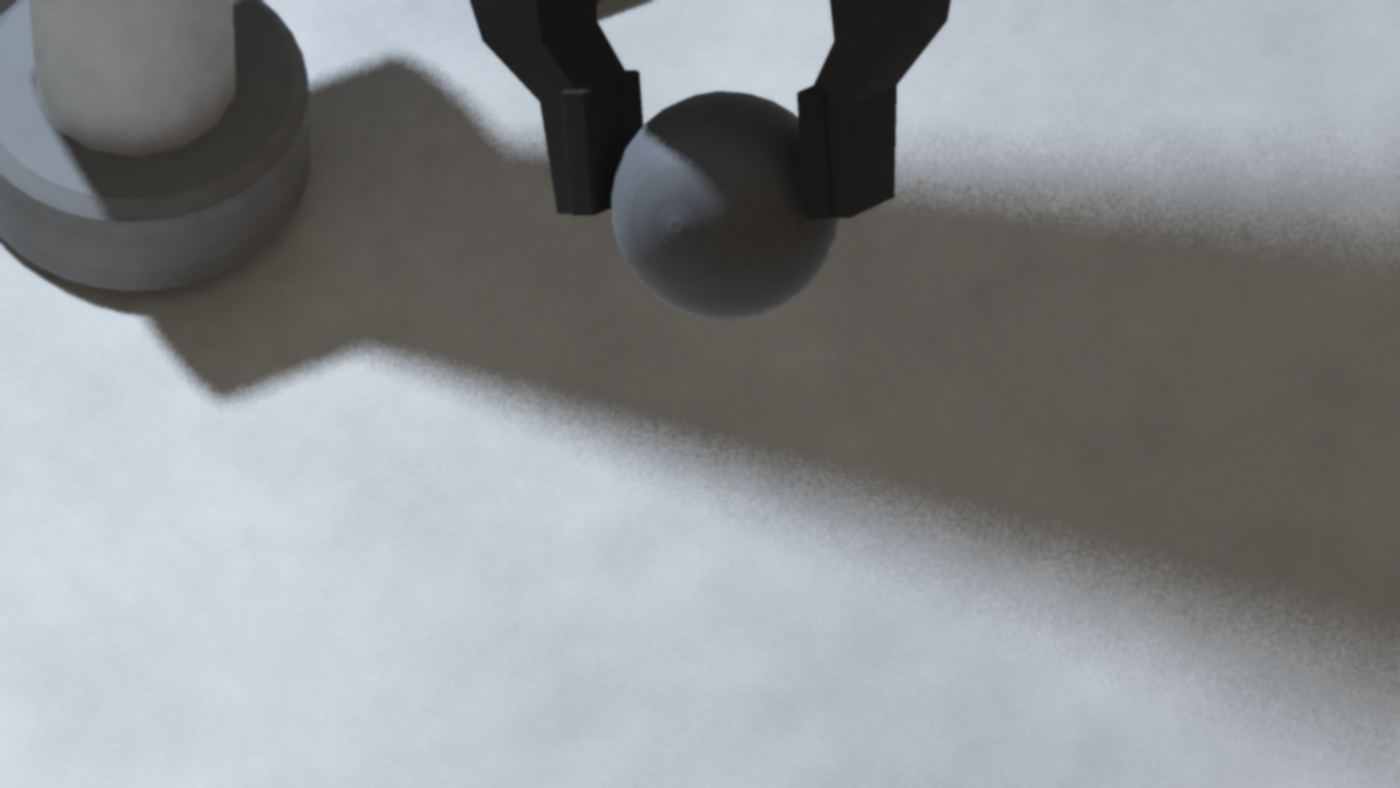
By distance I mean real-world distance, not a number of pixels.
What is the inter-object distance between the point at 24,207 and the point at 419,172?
0.344ft

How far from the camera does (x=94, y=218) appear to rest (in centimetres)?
149.4

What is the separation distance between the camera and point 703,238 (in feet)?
3.69

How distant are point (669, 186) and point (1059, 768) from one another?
1.156 ft

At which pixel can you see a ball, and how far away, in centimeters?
[718,207], 112.2 centimeters

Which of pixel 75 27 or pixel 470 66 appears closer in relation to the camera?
pixel 75 27

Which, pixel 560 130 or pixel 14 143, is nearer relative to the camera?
pixel 560 130

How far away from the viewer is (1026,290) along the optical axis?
1529mm

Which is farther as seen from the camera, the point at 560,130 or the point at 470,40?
the point at 470,40

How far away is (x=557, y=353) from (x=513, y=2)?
1.243 ft

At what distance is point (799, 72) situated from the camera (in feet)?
5.15

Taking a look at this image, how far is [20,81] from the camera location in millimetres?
1515

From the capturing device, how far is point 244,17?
5.019 feet

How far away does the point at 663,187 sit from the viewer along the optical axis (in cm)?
112.5

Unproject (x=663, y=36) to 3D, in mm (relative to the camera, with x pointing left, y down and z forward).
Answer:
(9, -92, 1576)

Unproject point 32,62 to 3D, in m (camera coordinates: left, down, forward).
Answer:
(0.166, -0.082, 1.519)

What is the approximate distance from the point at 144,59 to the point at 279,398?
0.300ft

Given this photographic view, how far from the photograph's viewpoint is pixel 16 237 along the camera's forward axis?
1516 millimetres
